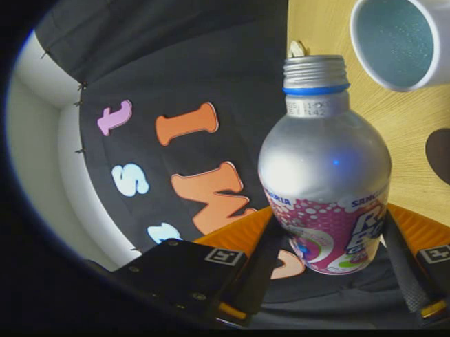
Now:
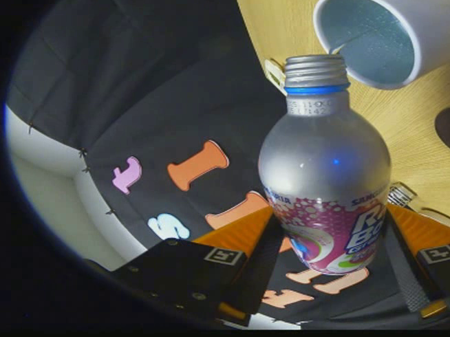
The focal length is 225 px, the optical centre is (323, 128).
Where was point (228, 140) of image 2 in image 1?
[225, 107]
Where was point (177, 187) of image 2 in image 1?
[158, 140]
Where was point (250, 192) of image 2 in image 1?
[226, 163]
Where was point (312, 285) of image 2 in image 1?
hidden
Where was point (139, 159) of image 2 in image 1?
[133, 105]
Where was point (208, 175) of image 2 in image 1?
[191, 135]
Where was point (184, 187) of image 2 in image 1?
[164, 142]
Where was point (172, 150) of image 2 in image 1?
[168, 104]
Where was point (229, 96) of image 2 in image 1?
[244, 66]
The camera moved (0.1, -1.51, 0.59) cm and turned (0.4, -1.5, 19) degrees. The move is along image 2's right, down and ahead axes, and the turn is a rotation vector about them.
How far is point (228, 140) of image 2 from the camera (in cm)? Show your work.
Same point in image 1: (225, 107)
Lens distortion: too large to triangulate
Depth by eye ≈ 61.1 cm
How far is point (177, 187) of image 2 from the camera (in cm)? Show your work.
Same point in image 1: (158, 140)
Lens distortion: too large to triangulate
Depth by eye ≈ 55.7 cm
